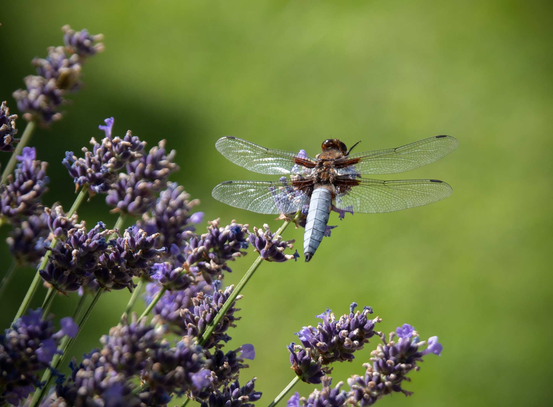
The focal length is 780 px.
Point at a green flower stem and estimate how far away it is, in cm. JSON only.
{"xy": [46, 259], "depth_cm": 23.0}
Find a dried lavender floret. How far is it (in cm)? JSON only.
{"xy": [56, 77], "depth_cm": 22.0}
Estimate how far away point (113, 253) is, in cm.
22.7
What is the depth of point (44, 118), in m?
0.224
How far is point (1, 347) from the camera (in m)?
0.208
